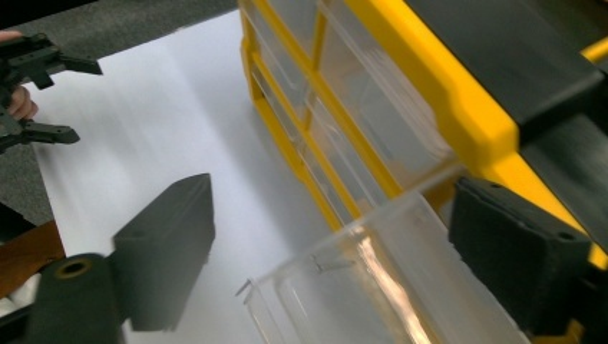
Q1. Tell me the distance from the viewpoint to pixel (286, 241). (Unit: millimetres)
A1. 405

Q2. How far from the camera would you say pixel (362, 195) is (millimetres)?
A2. 271

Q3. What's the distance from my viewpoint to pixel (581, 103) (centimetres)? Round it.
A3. 12

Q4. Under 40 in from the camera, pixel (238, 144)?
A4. Yep

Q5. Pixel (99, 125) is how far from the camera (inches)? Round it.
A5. 18

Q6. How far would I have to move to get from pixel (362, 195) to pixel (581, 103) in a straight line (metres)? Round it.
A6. 0.17

